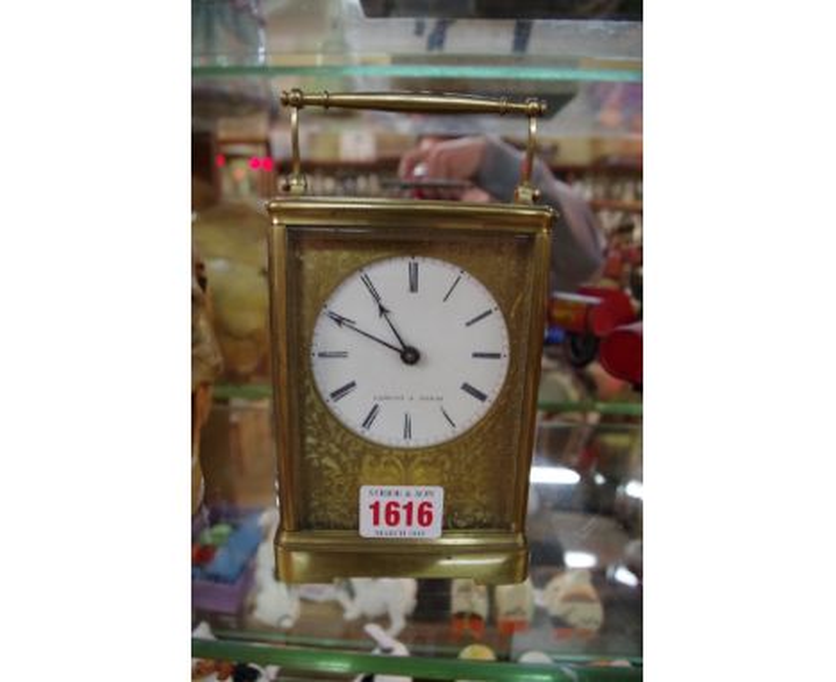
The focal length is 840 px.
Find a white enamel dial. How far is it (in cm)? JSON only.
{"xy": [409, 352], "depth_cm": 28.8}
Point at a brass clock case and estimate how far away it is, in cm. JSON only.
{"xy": [365, 463], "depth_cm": 29.5}
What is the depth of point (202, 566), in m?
0.379
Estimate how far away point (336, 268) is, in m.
0.286
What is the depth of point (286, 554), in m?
0.294
